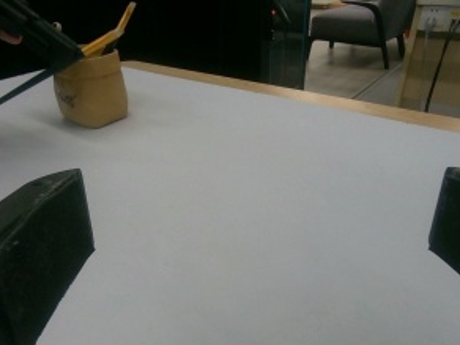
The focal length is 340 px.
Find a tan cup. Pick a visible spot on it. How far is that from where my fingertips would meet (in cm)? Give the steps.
Where the fingertips would meet: at (262, 215), depth ≈ 11.2 cm
Tan cup: at (90, 92), depth ≈ 37.0 cm
Ahead = object depth - fingertip depth = 37.0 - 11.2 = 25.8 cm
Right of the fingertips ≈ -16.6 cm
Down from the fingertips ≈ -11.5 cm
Distance = √(ahead² + right² + down²) = √(25.8² + (-16.6)² + (-11.5)²) = 32.8 cm
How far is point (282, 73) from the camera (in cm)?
190.6
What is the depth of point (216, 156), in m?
0.330
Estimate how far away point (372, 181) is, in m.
0.284
